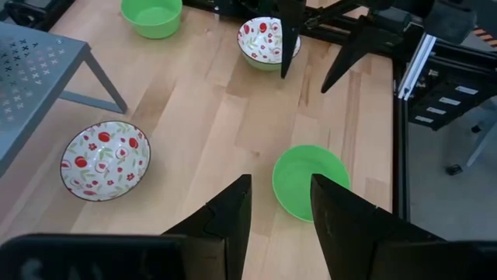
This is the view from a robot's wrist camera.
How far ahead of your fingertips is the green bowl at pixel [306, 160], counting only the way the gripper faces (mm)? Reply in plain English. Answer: The axial distance from the jaws to the green bowl at pixel [306, 160] is 302 millimetres.
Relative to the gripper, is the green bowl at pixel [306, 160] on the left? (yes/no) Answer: No
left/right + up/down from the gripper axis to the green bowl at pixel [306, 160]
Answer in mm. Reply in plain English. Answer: Aligning the claw with the green bowl at pixel [306, 160] in the gripper's frame takes 85 millimetres to the right and 121 millimetres down.
